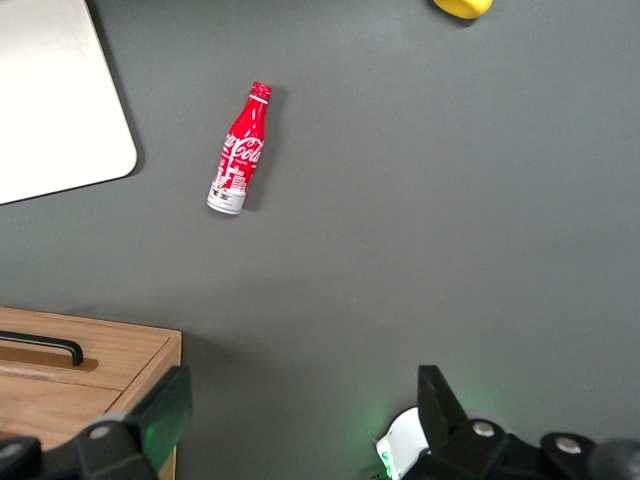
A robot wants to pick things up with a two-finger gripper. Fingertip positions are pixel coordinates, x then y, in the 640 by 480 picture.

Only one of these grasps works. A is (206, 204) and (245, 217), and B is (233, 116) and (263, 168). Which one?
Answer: B

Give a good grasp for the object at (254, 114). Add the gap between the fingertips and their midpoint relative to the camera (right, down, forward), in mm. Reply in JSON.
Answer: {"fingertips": [[221, 140], [266, 158]], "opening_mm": 70, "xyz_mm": [-117, -133, 563]}

